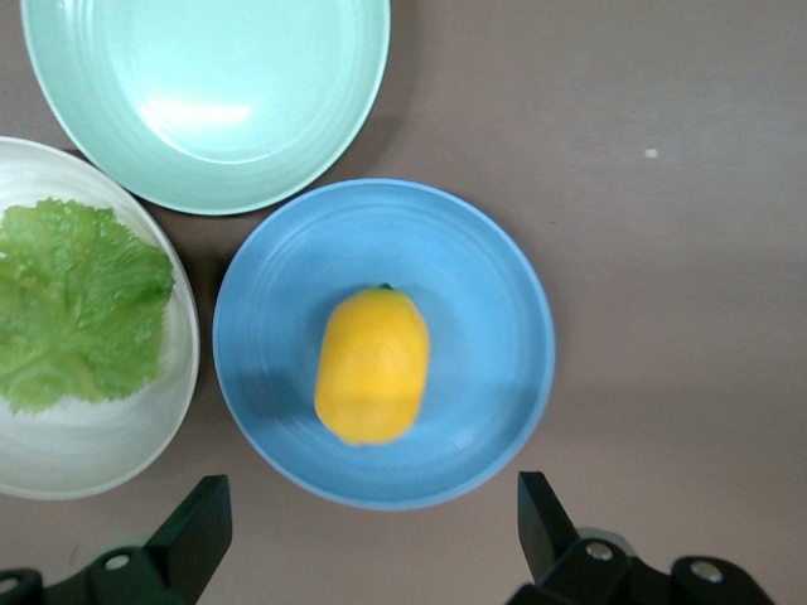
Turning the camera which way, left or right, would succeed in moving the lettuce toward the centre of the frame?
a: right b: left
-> b
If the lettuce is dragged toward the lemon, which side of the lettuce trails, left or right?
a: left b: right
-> a
